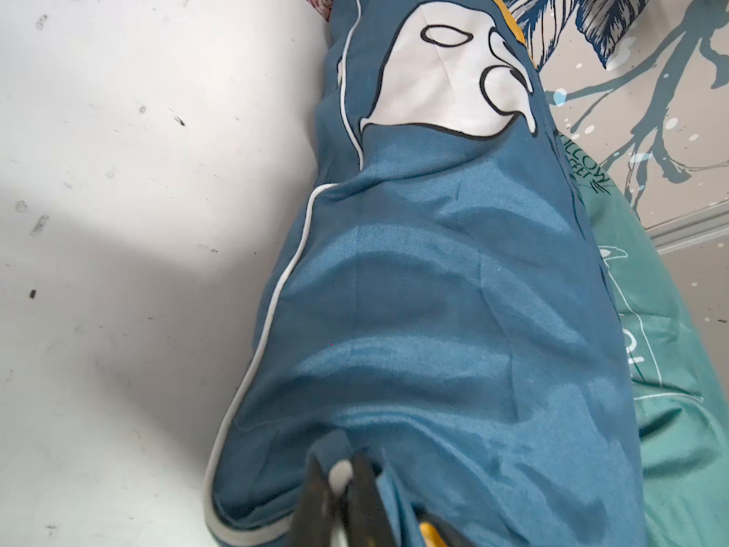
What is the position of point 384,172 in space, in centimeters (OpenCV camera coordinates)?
(0.9, -4.7, 18.6)

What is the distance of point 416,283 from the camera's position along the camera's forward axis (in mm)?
154

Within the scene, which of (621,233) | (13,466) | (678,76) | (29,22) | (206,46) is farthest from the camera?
(678,76)

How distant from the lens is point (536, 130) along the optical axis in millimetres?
243

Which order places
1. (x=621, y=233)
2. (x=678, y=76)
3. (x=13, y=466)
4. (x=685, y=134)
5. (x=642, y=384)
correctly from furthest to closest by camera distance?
(x=685, y=134), (x=678, y=76), (x=621, y=233), (x=642, y=384), (x=13, y=466)

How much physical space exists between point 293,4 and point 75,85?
274 millimetres

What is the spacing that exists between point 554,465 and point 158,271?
0.20 m

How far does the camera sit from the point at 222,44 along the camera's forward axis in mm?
290

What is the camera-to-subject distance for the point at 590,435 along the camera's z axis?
15.6 centimetres

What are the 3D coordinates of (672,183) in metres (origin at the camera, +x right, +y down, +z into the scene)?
(0.543, -0.152, 0.706)

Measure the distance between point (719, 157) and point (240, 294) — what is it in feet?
2.63

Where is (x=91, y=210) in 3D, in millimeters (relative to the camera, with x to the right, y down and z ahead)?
(-143, -31, 183)

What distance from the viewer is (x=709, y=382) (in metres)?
0.43

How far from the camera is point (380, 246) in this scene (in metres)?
0.16

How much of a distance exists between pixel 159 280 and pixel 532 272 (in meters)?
0.19

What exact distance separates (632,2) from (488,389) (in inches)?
22.02

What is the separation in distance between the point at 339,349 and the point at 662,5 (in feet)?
1.99

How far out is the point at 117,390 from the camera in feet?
0.56

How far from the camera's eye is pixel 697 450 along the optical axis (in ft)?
1.24

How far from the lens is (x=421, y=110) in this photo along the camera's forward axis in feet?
0.70

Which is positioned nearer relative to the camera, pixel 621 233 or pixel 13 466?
pixel 13 466

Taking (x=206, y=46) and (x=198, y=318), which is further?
(x=206, y=46)

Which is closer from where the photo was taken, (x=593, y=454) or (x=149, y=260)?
(x=593, y=454)
